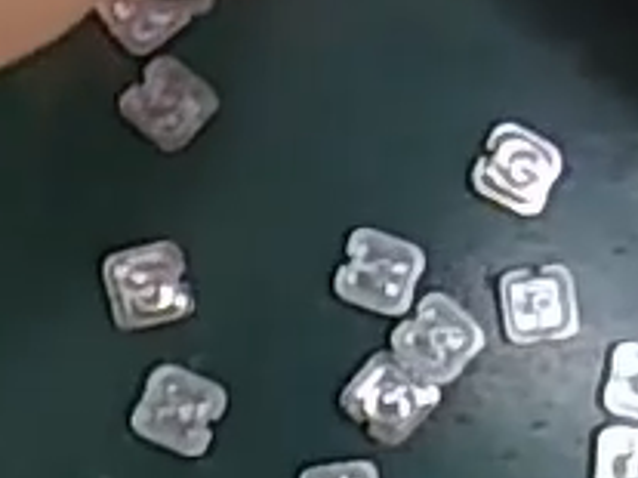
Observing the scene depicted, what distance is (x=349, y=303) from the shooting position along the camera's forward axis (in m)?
0.23

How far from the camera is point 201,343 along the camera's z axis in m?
0.22

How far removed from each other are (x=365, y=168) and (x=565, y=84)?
0.096 ft

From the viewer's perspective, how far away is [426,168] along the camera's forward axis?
227 mm

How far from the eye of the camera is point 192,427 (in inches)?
8.75

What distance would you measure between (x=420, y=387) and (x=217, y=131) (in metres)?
0.04

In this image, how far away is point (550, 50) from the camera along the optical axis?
229mm

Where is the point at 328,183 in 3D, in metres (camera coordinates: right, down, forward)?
(0.001, -0.007, 0.225)

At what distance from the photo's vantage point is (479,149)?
0.744 ft

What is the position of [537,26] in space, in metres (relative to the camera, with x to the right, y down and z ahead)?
(0.029, -0.028, 0.229)

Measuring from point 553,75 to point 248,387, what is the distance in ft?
0.19

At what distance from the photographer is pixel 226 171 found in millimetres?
225

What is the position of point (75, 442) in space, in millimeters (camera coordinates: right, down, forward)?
(-31, 26, 223)

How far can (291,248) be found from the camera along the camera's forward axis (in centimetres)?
22.5

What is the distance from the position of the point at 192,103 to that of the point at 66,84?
0.02 m

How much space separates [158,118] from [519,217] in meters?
0.05

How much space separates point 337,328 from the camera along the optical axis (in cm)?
22.5
